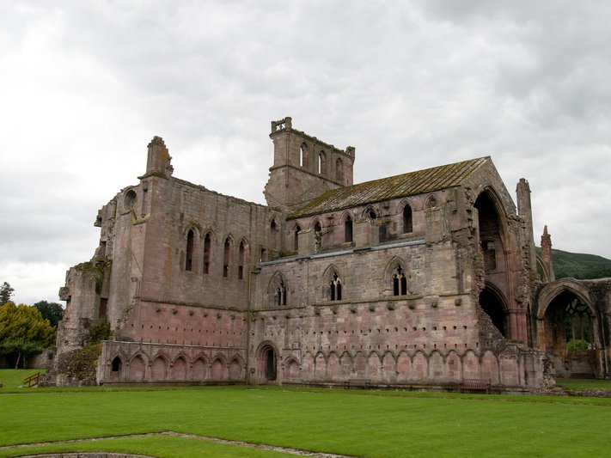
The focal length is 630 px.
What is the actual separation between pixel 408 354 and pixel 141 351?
15546 mm

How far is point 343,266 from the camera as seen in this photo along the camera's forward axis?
39918 mm

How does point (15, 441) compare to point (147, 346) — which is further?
point (147, 346)

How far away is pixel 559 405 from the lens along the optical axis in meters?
23.3

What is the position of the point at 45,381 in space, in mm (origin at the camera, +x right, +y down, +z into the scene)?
(-14931, 8772, 35643)

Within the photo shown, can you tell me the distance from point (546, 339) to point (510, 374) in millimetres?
15200

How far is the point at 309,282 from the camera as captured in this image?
41447 mm

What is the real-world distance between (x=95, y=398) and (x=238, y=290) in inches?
777

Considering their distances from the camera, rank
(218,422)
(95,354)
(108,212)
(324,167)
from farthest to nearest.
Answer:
(324,167)
(108,212)
(95,354)
(218,422)

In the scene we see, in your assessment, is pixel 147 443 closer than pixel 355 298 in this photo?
Yes

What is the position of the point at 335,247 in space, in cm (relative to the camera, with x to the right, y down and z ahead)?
(211, 127, 4401)

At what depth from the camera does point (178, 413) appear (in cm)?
1861

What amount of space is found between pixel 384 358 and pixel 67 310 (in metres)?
20.2

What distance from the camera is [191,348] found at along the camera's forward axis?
131 feet

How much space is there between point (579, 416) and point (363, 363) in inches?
773

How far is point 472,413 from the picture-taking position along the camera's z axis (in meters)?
19.2

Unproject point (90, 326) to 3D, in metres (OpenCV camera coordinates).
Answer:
(-13.59, 6.14, 39.35)

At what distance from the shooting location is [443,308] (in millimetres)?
34813

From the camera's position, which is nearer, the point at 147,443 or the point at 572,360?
the point at 147,443

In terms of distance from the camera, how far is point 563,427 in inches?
611

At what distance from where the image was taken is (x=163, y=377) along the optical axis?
3784cm

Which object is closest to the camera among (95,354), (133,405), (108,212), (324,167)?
(133,405)

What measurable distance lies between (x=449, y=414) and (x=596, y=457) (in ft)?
26.7
